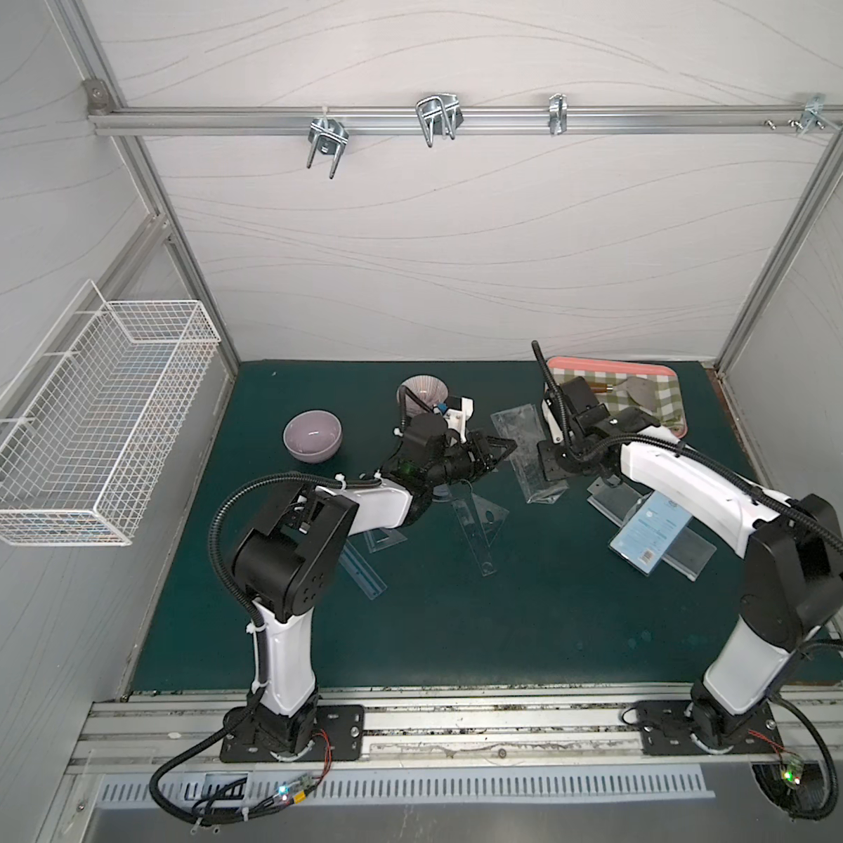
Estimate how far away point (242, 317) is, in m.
1.142
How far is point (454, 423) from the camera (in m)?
0.884
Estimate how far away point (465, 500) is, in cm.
100.7
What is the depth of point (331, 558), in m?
0.524
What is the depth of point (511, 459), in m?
0.903
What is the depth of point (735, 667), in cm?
60.3
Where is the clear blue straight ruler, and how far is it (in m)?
(362, 574), 0.907 m
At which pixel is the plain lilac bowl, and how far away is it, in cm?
(310, 435), 106.5 cm
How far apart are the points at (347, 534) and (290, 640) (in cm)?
13.8
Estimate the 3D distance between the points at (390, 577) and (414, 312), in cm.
56.4
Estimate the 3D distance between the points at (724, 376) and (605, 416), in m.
0.738
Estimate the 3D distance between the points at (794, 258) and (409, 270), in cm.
77.3
